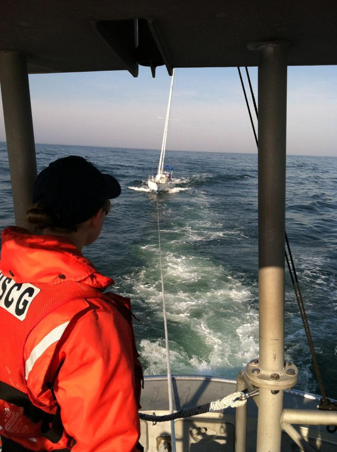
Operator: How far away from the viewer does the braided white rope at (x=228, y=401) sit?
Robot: 2.17 metres.
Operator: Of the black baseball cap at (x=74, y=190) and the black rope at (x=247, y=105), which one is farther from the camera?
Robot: The black rope.
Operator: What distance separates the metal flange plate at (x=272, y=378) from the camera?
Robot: 2.11 metres.
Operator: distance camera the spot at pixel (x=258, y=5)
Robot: 1.74 metres.
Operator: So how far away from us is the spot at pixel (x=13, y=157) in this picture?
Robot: 2.37 metres.
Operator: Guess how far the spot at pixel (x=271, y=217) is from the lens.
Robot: 2.12 metres.
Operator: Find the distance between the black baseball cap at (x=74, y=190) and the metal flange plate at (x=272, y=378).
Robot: 1.09 metres.
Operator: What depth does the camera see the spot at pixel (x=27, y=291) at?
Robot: 1.54 metres.
